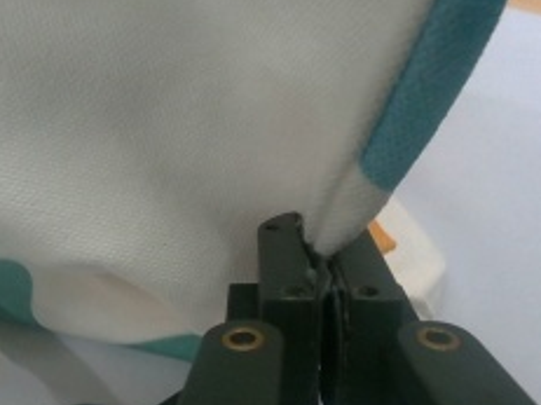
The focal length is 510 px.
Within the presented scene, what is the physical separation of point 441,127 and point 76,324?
0.649 feet

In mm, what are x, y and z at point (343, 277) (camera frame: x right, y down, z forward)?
(12, 13, 85)

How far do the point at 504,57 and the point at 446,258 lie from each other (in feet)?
0.509

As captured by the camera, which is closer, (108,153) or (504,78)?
(108,153)

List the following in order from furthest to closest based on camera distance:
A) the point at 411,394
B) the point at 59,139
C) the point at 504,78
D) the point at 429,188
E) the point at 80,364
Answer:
1. the point at 504,78
2. the point at 429,188
3. the point at 80,364
4. the point at 59,139
5. the point at 411,394

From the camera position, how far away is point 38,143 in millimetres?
117

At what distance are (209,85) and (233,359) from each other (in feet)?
0.242

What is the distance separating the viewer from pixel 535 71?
289mm

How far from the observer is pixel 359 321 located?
0.078 metres

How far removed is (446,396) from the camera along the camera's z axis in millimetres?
59

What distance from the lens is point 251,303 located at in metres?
0.090

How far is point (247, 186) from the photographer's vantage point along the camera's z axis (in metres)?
0.110

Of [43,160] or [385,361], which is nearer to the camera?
[385,361]

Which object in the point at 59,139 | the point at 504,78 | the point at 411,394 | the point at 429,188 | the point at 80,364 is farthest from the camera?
the point at 504,78

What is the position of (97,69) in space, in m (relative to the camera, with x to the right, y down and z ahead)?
(-0.040, -0.031, 0.119)

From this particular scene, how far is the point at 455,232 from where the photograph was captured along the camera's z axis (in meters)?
0.219

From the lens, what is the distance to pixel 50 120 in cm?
11.4

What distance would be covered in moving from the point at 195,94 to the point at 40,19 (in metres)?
0.039

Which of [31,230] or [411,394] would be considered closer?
[411,394]

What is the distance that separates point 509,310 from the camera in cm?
19.2

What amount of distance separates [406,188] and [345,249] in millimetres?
154

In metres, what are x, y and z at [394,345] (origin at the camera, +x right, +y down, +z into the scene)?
(0.018, 0.021, 0.072)

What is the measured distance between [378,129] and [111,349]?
0.506ft
